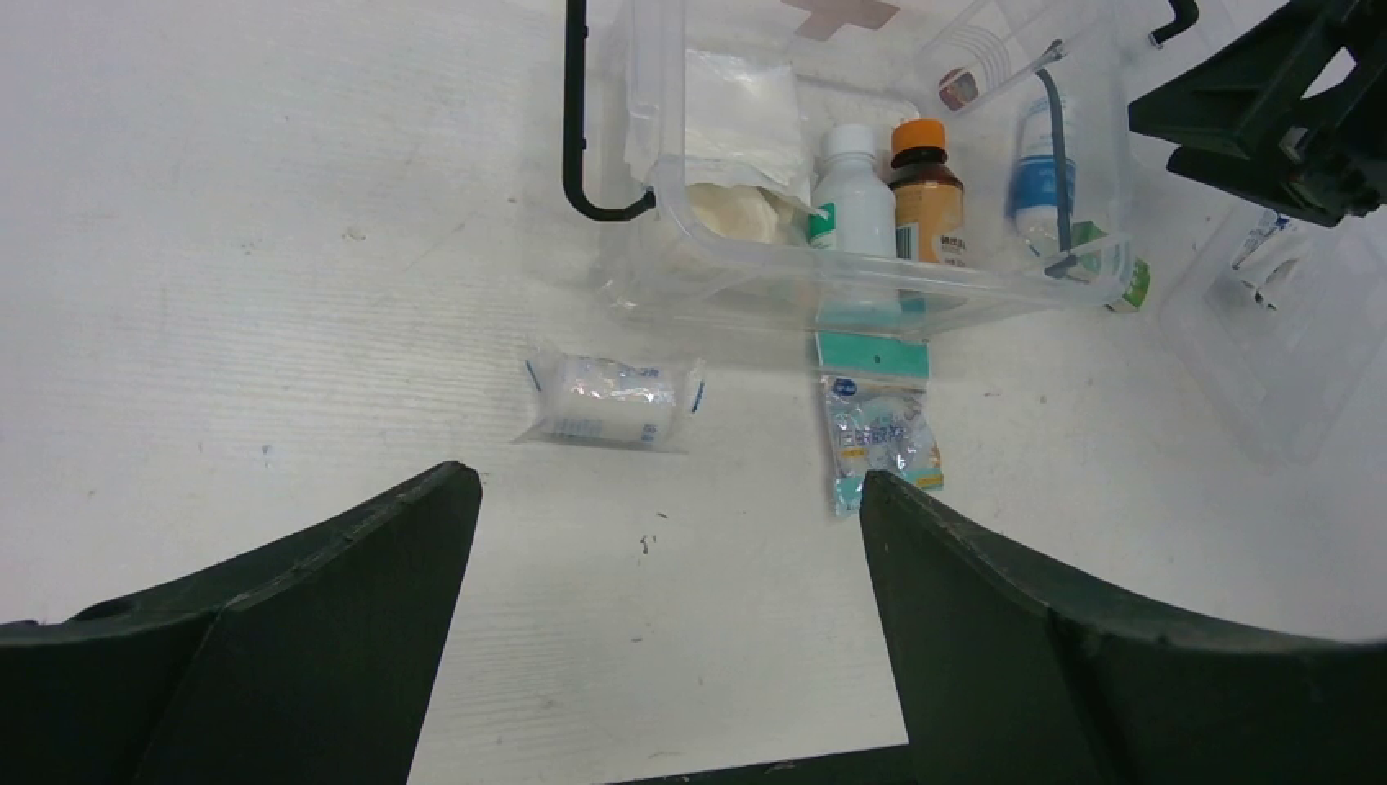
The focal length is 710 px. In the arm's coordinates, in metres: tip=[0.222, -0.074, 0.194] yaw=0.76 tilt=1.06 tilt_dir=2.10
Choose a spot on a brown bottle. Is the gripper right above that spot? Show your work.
Brown bottle: pixel (926, 187)
Where the gripper would land: (529, 487)
Error right in the image ≈ 0.191 m
Error up in the image ≈ 0.158 m
Image right, in the arm's axes = (cos(yaw), sin(yaw)) = (cos(0.76), sin(0.76)) = (0.725, 0.689)
Image up, in the arm's axes = (-sin(yaw), cos(yaw)) = (-0.689, 0.725)
Move = error right · image right + error up · image up = 0.191 · (0.725, 0.689) + 0.158 · (-0.689, 0.725) = (0.030, 0.246) m
Goal = tip + move = (0.222, -0.074) + (0.030, 0.246) = (0.252, 0.172) m
Length of the move = √(0.030² + 0.246²) = 0.248 m
Lined up (within 0.02 m)? 0.248 ≥ 0.02, so no
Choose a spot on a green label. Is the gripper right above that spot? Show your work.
Green label: pixel (821, 221)
Where the gripper would land: (529, 487)
Error right in the image ≈ 0.136 m
Error up in the image ≈ 0.136 m
Image right, in the arm's axes = (cos(yaw), sin(yaw)) = (cos(0.76), sin(0.76)) = (0.725, 0.689)
Image up, in the arm's axes = (-sin(yaw), cos(yaw)) = (-0.689, 0.725)
Move = error right · image right + error up · image up = 0.136 · (0.725, 0.689) + 0.136 · (-0.689, 0.725) = (0.005, 0.192) m
Goal = tip + move = (0.222, -0.074) + (0.005, 0.192) = (0.227, 0.118) m
Length of the move = √(0.005² + 0.192²) = 0.192 m
Lined up (within 0.02 m)? 0.192 ≥ 0.02, so no
